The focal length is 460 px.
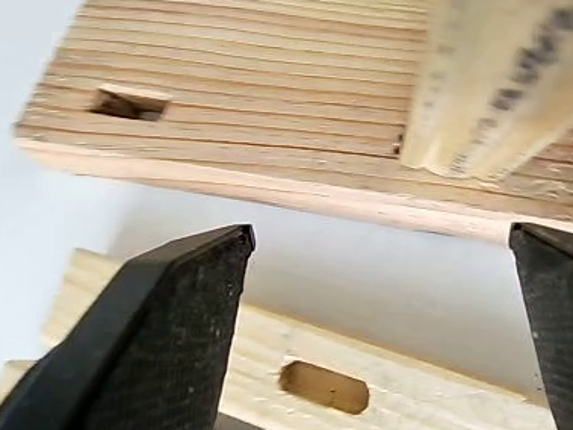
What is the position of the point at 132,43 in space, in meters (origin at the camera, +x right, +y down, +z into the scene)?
(-0.069, -0.079, 0.224)

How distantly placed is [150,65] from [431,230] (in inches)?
5.62

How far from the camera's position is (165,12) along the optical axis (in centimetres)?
22.7

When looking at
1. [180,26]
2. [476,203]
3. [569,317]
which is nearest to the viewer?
[569,317]

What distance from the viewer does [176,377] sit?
7.2 cm

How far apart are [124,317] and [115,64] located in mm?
183

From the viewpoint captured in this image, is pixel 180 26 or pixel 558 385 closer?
pixel 558 385

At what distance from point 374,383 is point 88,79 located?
179 millimetres

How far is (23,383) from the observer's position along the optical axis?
0.202ft

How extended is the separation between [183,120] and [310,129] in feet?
0.178

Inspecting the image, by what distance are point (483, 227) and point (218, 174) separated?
10.6cm

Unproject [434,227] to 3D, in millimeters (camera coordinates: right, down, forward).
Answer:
(58, 5, 172)

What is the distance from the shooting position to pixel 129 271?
7.5 cm

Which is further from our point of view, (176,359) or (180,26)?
(180,26)

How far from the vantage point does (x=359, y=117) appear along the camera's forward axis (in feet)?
0.588

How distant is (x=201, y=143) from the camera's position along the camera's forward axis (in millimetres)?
193

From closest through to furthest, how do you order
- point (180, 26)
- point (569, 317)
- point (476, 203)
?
point (569, 317)
point (476, 203)
point (180, 26)

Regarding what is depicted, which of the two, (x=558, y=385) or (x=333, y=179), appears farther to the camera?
(x=333, y=179)

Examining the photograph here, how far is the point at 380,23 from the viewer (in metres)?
0.195

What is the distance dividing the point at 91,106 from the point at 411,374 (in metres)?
0.173

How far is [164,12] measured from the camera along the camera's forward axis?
22.7 centimetres

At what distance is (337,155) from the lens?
175mm

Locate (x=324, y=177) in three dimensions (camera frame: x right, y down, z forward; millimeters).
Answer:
(14, -14, 172)
